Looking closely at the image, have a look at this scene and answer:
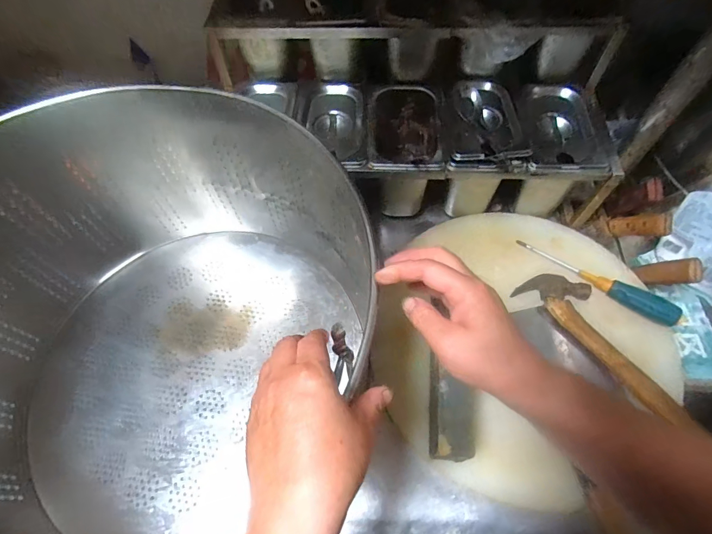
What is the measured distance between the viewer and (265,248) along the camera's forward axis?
0.67m

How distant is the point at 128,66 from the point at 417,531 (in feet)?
3.21

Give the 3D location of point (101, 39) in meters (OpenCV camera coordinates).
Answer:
(-0.509, -0.454, 0.790)

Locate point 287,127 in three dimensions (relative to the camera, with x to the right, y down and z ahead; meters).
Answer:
(-0.071, -0.143, 0.408)

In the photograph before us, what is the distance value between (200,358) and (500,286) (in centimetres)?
45.9

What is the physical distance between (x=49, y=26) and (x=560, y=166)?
987 mm

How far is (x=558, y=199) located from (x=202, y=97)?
530 millimetres

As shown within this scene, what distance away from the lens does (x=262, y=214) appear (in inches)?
24.17

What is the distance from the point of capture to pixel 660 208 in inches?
24.48

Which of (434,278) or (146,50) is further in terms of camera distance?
(146,50)

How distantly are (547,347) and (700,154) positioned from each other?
381mm

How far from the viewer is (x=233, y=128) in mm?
476

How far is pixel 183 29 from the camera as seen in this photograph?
731 millimetres

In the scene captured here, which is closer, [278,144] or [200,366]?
[278,144]

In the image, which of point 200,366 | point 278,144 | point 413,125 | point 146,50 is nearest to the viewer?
point 278,144

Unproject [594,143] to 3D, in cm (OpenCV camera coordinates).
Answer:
(33.9, -17.6, 56.4)

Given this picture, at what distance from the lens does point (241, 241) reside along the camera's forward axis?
2.232 ft

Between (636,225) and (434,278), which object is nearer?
(434,278)

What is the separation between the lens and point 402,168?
546mm

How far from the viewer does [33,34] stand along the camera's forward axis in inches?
31.63

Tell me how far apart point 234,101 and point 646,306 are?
0.60 m

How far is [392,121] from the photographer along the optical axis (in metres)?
0.67

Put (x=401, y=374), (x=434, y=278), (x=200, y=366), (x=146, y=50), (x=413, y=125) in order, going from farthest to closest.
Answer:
1. (x=146, y=50)
2. (x=413, y=125)
3. (x=200, y=366)
4. (x=401, y=374)
5. (x=434, y=278)
